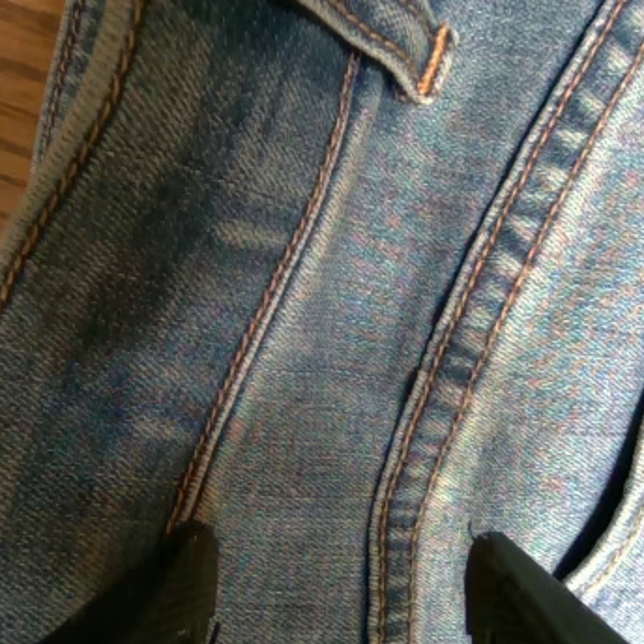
**Question:** I'm trying to aim at the denim at (463, 268) — tell me the sideways and up/down shift.
[A] right: 2.3 cm; up: 3.4 cm
[B] left: 2.3 cm; down: 3.4 cm
[C] right: 2.3 cm; down: 3.4 cm
[D] left: 2.3 cm; up: 3.4 cm
**Answer:** A

**Question:** Tell me how much farther the gripper must advance to line up with the denim at (463, 268).
[A] 10.9 cm
[B] 3.8 cm
[C] 6.4 cm
[D] 18.5 cm
**Answer:** B

